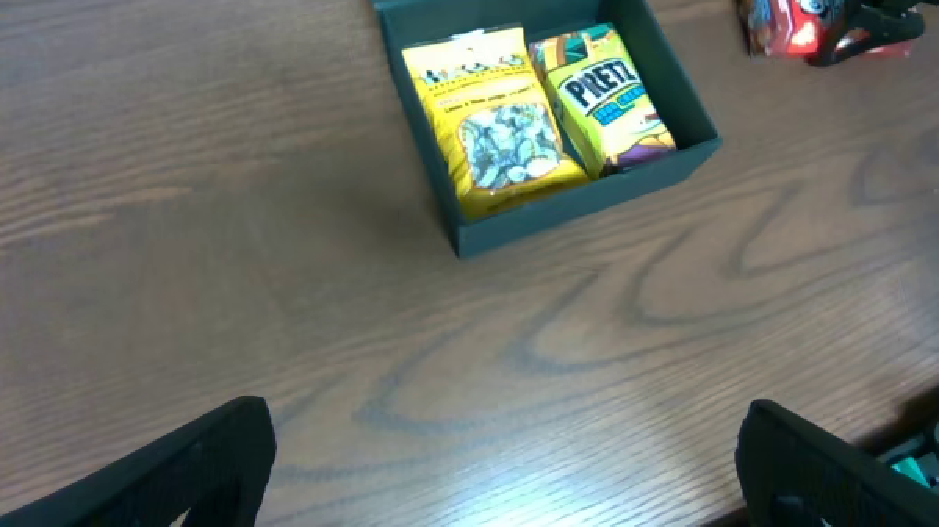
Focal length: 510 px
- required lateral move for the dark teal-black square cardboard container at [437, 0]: left
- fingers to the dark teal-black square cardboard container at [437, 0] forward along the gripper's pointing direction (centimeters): 36
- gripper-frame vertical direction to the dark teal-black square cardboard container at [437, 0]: up
